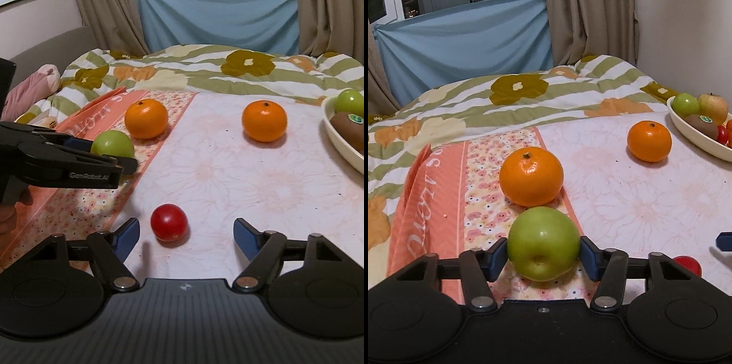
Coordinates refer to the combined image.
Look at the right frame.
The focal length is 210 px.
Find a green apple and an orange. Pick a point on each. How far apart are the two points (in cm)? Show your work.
Green apple: at (544, 243), depth ~ 12.9 cm
Orange: at (532, 176), depth ~ 18.1 cm
Offset in the image plane ~ 4.7 cm
Depth offset = 18.1 - 12.9 = 5.2 cm
Total distance = sqrt(offset in the image plane**2 + depth offset**2) = sqrt(4.7**2 + 5.2**2) = 7.0 cm
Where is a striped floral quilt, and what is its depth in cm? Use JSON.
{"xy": [519, 93], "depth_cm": 80.8}
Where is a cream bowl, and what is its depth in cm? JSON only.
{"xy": [715, 146], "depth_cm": 21.3}
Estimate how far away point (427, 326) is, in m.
0.043
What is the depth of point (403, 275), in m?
0.071
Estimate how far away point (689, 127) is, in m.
0.238
